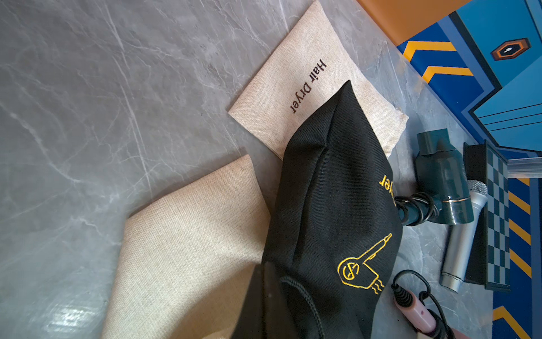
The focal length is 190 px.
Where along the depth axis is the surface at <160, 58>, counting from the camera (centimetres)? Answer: 18.5cm
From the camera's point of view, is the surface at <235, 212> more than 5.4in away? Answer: yep
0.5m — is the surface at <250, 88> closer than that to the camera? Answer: yep
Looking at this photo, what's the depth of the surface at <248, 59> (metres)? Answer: 0.228m
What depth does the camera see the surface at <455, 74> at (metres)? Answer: 0.428m
